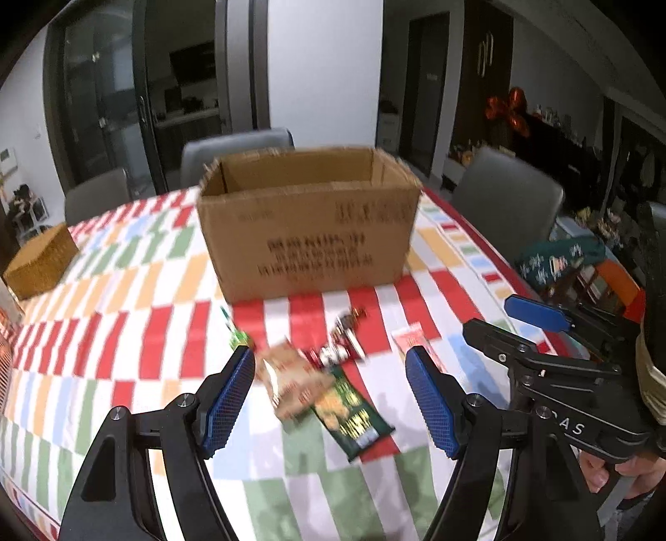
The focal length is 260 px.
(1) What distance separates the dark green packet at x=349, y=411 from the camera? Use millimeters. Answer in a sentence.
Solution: Relative to the camera, the dark green packet at x=349, y=411 sits at a depth of 216mm.
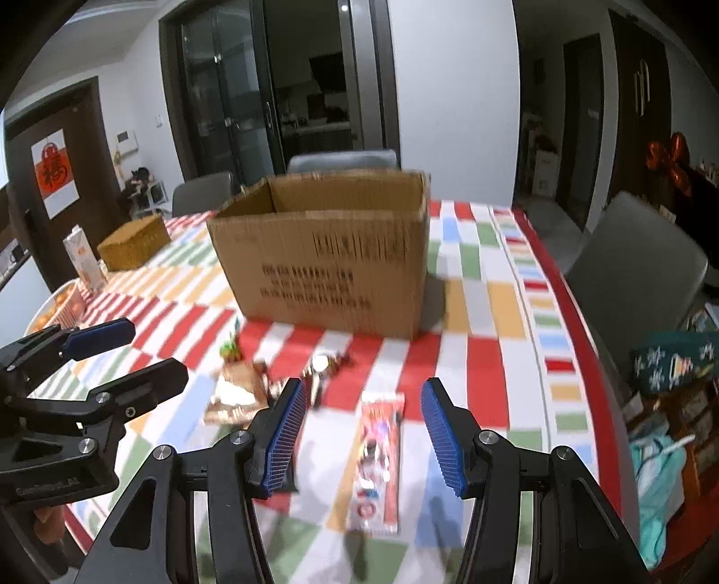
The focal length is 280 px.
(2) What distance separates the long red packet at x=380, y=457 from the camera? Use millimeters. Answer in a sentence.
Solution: Relative to the camera, the long red packet at x=380, y=457 sits at a depth of 204mm.
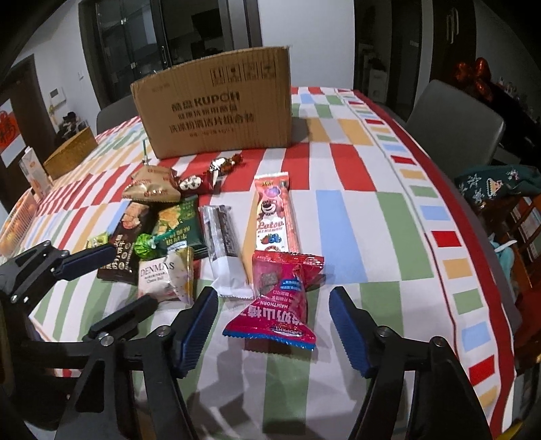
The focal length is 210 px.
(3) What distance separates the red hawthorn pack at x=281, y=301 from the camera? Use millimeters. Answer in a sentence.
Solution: Relative to the camera, the red hawthorn pack at x=281, y=301 sits at a depth of 120mm.
